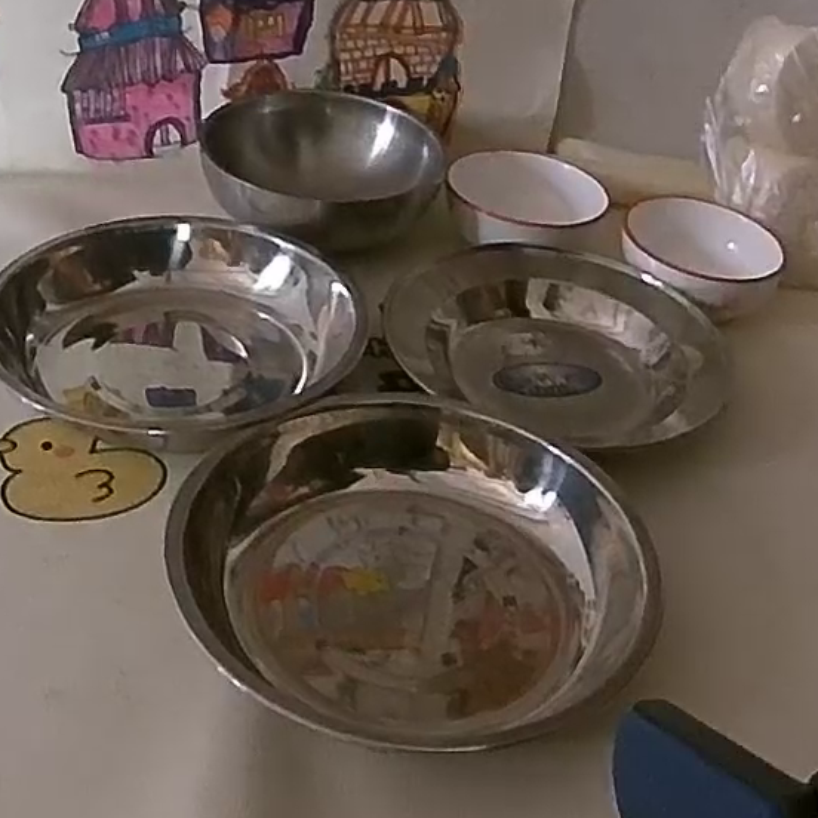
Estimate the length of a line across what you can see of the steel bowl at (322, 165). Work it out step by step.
Real size ~ 12.8 cm
Opposite edges: (201, 142), (439, 196)
Size in pixels = sqrt((439 - 201)**2 + (196 - 142)**2) = 244 px
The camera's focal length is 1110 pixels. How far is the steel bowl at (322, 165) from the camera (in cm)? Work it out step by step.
Depth = focal length * real size / size in pixels = 1110 * 12.8 / 244 = 58.2 cm
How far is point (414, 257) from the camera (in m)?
0.567
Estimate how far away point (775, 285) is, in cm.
51.9
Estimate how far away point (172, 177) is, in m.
0.632
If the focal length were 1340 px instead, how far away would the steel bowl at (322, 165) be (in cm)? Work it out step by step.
Depth = focal length * real size / size in pixels = 1340 * 12.8 / 244 = 70.3 cm
